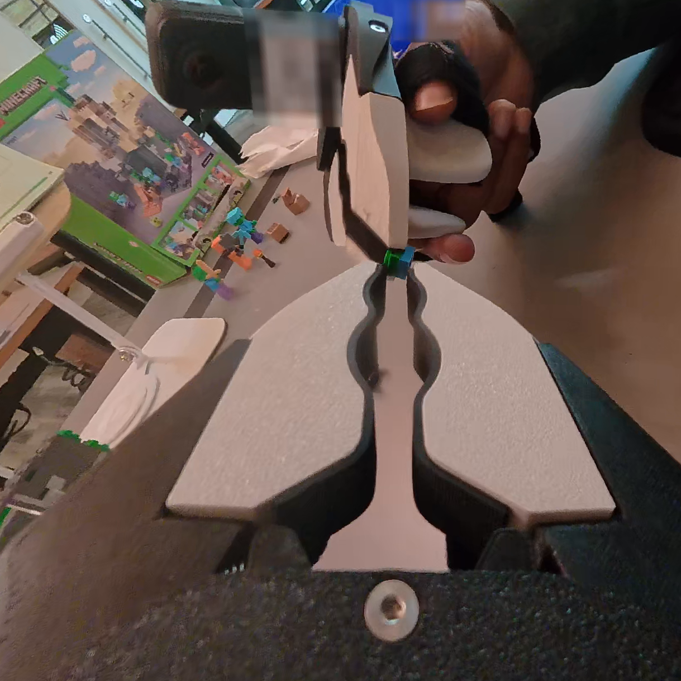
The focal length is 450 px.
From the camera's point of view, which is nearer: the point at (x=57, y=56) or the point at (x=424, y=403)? point at (x=424, y=403)
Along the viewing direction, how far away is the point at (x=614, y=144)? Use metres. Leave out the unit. 0.242
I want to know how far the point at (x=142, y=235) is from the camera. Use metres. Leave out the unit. 0.584
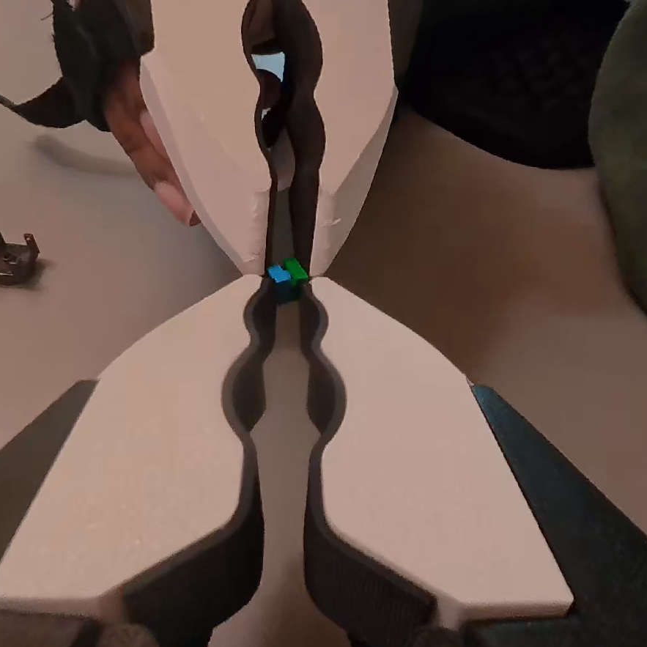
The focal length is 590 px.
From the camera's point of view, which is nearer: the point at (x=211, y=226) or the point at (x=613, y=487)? point at (x=211, y=226)
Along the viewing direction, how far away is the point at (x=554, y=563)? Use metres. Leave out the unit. 0.069
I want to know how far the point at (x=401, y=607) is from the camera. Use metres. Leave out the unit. 0.066
